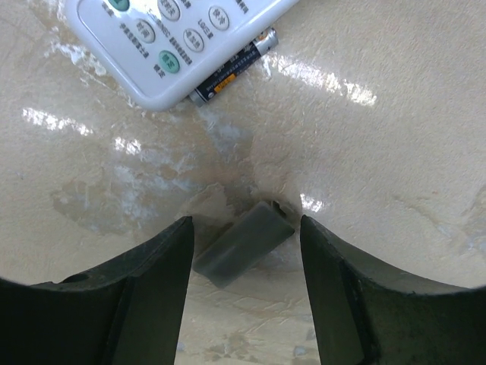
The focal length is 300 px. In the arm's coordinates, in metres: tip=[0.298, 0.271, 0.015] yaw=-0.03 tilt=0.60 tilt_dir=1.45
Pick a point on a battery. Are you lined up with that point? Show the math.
Battery: at (238, 64)
Where the gripper would land if lowered straight down: (246, 223)
Gap right in the image ≈ -0.002 m
Gap up in the image ≈ 0.073 m
Image right, in the arm's axes = (cos(yaw), sin(yaw)) = (cos(-0.03), sin(-0.03)) = (1.000, -0.030)
Image up, in the arm's axes = (-sin(yaw), cos(yaw)) = (0.030, 1.000)
Move = gap right × image right + gap up × image up = -0.002 × (1.000, -0.030) + 0.073 × (0.030, 1.000) = (0.000, 0.073) m
Target = tip + move = (0.298, 0.271) + (0.000, 0.073) = (0.298, 0.344) m
Length of the move = √(0.000² + 0.073²) = 0.073 m
Lined up (within 0.02 m)? 0.073 ≥ 0.02, so no
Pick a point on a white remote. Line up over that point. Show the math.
White remote: at (161, 47)
Where the gripper would land if lowered straight down: (246, 223)
Gap right in the image ≈ -0.030 m
Gap up in the image ≈ 0.077 m
Image right, in the arm's axes = (cos(yaw), sin(yaw)) = (cos(-0.03), sin(-0.03)) = (1.000, -0.030)
Image up, in the arm's axes = (-sin(yaw), cos(yaw)) = (0.030, 1.000)
Move = gap right × image right + gap up × image up = -0.030 × (1.000, -0.030) + 0.077 × (0.030, 1.000) = (-0.028, 0.078) m
Target = tip + move = (0.298, 0.271) + (-0.028, 0.078) = (0.270, 0.349) m
Length of the move = √((-0.028)² + 0.078²) = 0.083 m
Lined up before moving (within 0.02 m)? 0.083 ≥ 0.02, so no
